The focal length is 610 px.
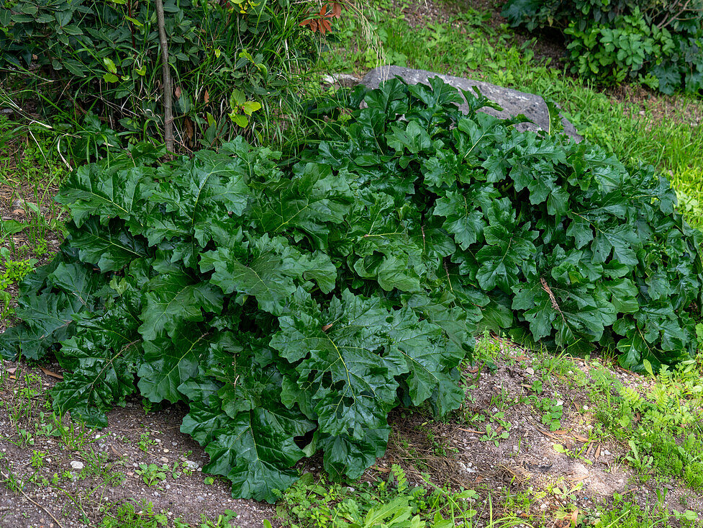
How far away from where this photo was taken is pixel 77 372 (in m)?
2.43

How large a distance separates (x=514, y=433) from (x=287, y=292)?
1.31 meters

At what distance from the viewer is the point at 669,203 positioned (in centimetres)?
377

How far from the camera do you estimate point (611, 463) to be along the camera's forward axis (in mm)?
2828

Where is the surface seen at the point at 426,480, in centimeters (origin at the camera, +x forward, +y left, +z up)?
(251, -31, -89)

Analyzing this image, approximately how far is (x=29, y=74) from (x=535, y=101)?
3.80 m

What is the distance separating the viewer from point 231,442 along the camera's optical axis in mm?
2355

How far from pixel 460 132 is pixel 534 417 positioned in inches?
63.5

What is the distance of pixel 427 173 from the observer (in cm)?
337

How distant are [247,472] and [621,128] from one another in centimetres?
471

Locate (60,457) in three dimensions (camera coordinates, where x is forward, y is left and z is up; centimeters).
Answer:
(224, 107, -71)

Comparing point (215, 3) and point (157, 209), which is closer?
point (157, 209)

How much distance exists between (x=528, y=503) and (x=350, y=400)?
86 cm

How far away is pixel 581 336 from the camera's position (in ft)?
11.3

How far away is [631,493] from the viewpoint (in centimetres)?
266

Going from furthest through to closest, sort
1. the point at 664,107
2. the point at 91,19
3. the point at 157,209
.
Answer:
the point at 664,107
the point at 91,19
the point at 157,209

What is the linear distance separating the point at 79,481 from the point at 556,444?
2.04 metres

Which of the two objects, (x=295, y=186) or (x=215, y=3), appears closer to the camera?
(x=295, y=186)

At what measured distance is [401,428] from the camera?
9.18 ft

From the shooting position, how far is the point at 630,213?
11.7 feet

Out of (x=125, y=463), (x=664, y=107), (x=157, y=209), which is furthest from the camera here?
(x=664, y=107)

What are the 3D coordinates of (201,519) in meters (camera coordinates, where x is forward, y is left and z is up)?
(2.19, 0.54, -0.91)

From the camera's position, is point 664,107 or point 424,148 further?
point 664,107
